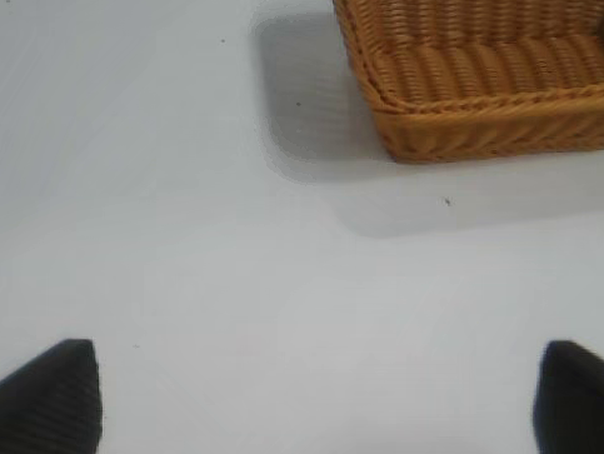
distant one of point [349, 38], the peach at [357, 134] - no peach visible
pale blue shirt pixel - no pale blue shirt visible
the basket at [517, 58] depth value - 0.499m
